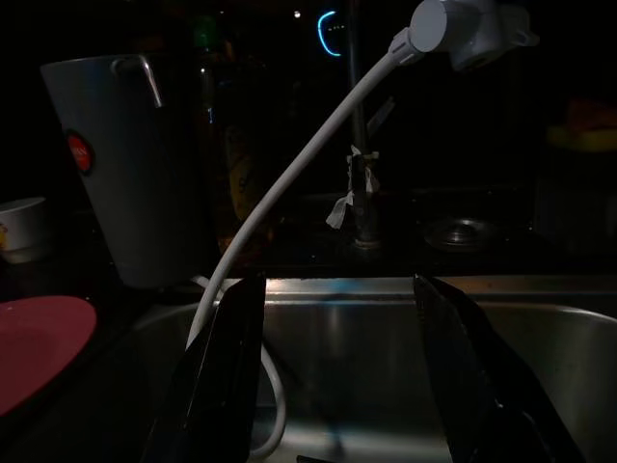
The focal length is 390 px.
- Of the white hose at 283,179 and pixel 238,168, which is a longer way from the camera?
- Pixel 238,168
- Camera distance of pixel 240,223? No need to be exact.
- 46 centimetres
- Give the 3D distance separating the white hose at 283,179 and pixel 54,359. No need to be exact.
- 25 centimetres
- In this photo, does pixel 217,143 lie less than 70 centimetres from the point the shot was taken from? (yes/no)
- Yes
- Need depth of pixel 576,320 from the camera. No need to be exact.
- 36 centimetres
